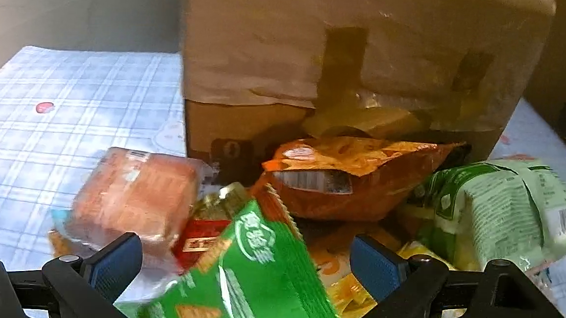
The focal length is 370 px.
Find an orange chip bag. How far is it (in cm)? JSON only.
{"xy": [329, 176], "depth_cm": 22.3}
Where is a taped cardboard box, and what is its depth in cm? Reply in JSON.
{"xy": [321, 24], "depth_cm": 22.9}
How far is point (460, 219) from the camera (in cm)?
21.3
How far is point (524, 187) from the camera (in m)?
0.197
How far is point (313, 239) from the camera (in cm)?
26.9
